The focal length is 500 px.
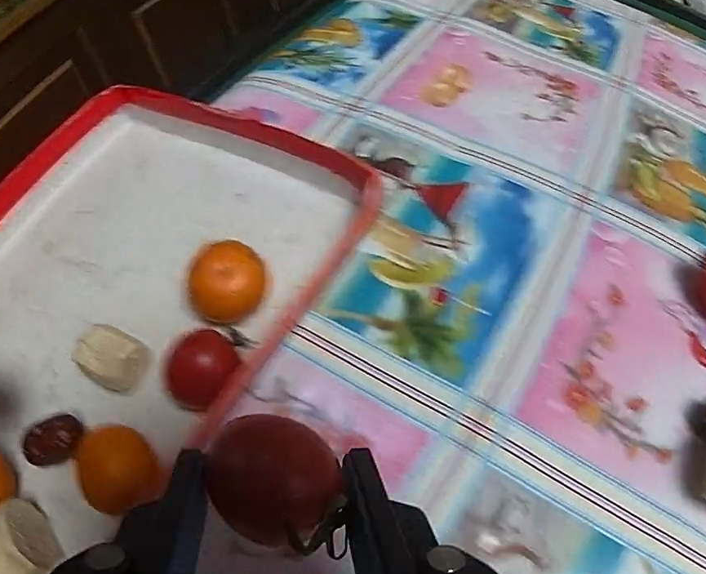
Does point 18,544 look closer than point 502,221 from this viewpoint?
Yes

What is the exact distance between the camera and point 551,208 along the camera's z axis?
25.1 centimetres

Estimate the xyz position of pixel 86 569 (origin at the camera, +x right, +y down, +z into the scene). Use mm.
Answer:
(-43, 46, 65)

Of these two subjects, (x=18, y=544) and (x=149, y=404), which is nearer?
(x=18, y=544)

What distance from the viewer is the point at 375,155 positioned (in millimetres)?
280

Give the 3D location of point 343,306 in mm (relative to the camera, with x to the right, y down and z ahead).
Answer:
(-4, 9, 228)

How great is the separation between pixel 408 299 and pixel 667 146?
0.218 metres

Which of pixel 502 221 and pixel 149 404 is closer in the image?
pixel 149 404

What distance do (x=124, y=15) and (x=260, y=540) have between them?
111.9cm

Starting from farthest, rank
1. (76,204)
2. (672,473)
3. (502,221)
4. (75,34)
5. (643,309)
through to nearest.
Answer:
(75,34) > (76,204) > (502,221) > (643,309) > (672,473)

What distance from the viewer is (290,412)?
20.0 centimetres

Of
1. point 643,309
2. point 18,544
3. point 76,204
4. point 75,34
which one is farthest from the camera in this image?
point 75,34

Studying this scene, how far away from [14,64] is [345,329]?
89.5 cm

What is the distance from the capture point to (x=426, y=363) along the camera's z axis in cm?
20.8

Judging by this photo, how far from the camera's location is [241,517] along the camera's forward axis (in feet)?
0.337

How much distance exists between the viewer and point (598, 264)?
22.8 centimetres

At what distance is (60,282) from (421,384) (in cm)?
19.4

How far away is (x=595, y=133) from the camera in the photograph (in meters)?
0.285

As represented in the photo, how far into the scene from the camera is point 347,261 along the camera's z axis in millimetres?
242

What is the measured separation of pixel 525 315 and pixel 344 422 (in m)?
0.093

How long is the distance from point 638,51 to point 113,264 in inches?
17.18

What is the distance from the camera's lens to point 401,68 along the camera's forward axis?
0.327 m

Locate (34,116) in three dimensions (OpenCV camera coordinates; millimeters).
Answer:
(-601, -355, 799)
